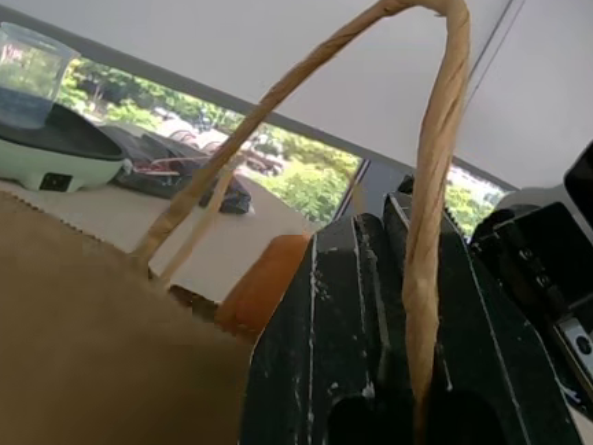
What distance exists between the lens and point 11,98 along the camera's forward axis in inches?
21.04

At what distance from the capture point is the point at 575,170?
0.16 meters

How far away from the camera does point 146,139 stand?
2.180 feet

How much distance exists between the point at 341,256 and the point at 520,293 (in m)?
0.12

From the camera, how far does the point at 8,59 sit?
52.2 centimetres

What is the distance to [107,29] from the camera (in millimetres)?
783

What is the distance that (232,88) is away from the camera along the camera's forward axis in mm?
952

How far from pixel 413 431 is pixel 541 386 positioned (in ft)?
0.05

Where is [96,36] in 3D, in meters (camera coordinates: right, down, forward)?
(-0.287, -0.269, 0.778)

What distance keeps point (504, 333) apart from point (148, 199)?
598mm

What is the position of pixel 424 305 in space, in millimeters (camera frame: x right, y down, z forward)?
(15, 9, 62)

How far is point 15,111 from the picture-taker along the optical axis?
539mm

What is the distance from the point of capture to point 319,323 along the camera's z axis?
0.202 ft

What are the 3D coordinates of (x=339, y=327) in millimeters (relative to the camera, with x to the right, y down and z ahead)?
(5, 12, 61)

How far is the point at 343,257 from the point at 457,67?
28mm

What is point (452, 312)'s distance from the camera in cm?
6.4
